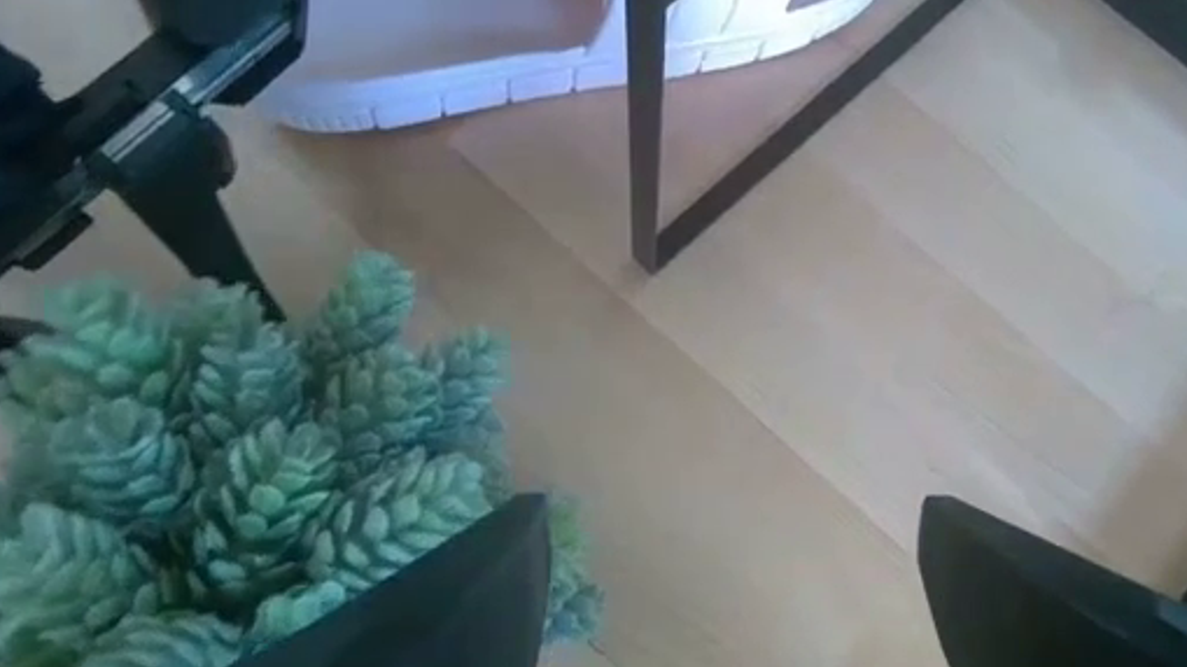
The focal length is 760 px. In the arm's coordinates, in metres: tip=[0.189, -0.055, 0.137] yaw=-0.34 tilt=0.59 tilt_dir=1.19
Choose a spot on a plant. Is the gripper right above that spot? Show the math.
Plant: pixel (255, 455)
Spot straight below the gripper: (695, 564)
Offset right in the image ≈ -0.093 m
Offset up in the image ≈ 0.017 m
Image right, in the arm's axes = (cos(yaw), sin(yaw)) = (cos(-0.34), sin(-0.34)) = (0.943, -0.333)
Image up, in the arm's axes = (-sin(yaw), cos(yaw)) = (0.333, 0.943)
Move = offset right * image right + offset up * image up = -0.093 * (0.943, -0.333) + 0.017 * (0.333, 0.943) = (-0.082, 0.047) m
Goal = tip + move = (0.189, -0.055) + (-0.082, 0.047) = (0.107, -0.008) m
Length of the move = sqrt((-0.082)^2 + 0.047^2) = 0.095 m
Lined up (within 0.02 m)? 0.095 >= 0.02, so no
